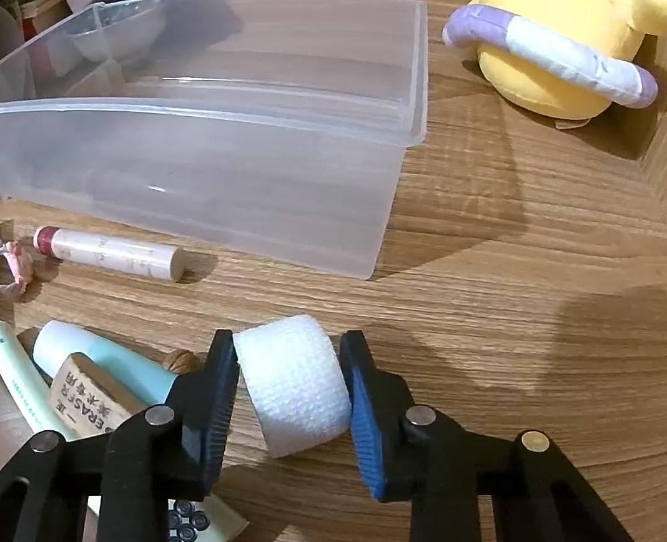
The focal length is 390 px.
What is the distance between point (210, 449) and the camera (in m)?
0.07

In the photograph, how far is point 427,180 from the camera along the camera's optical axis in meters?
0.20

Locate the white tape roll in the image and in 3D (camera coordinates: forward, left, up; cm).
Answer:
[294,383], at (9.2, 0.9, -2.8)

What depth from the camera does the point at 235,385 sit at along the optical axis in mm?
100

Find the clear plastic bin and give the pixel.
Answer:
(192, 158)

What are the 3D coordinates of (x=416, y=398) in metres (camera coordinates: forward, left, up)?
(0.128, -0.030, -0.044)

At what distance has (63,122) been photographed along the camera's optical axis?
0.11 m

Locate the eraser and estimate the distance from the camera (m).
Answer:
(85,398), 0.097 m

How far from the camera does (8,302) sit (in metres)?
0.14

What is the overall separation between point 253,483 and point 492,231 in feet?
0.49

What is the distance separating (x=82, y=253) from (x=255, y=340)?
0.10 metres

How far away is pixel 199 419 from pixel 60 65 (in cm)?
27.6

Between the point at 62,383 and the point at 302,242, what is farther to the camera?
the point at 302,242

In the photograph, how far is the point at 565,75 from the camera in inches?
6.44

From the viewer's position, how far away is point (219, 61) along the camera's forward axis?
241 mm

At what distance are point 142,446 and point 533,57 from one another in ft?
0.78

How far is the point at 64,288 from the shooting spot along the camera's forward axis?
0.479 ft

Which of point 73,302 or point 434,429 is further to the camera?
point 73,302

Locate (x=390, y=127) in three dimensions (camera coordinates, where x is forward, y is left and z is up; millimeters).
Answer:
(98, -16, 38)

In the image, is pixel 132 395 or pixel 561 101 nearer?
pixel 132 395
